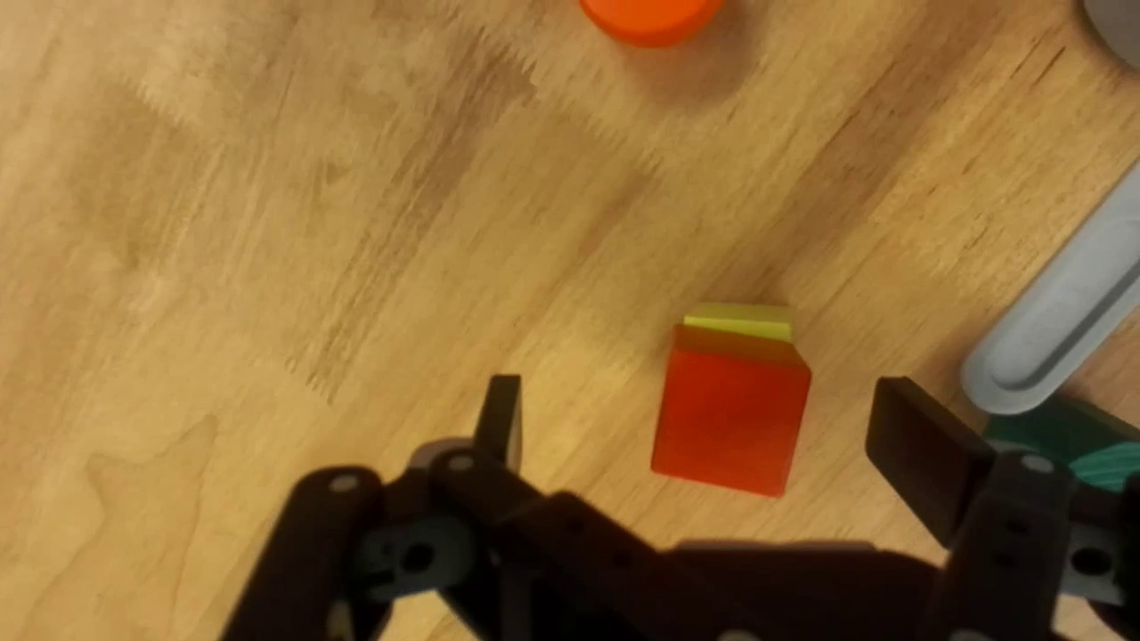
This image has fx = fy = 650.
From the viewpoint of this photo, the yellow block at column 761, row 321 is 7 inches away.
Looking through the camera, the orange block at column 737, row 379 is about 6 inches away.
